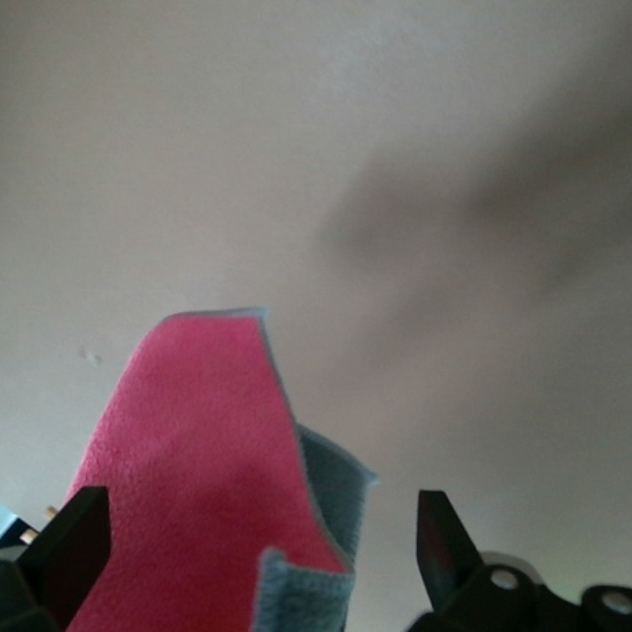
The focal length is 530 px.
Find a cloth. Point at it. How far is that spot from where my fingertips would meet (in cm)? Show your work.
Where the fingertips would meet: pixel (268, 500), depth ≈ 16.4 cm
Cloth: pixel (237, 507), depth ≈ 17.9 cm
Ahead = object depth - fingertip depth = 17.9 - 16.4 = 1.5 cm
Right of the fingertips ≈ -1.1 cm
Down from the fingertips ≈ 0.8 cm
Total distance = √(ahead² + right² + down²) = √(1.5² + (-1.1)² + 0.8²) = 2.0 cm
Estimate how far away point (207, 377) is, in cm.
21.6
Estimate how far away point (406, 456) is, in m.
0.49
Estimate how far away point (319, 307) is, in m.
0.43
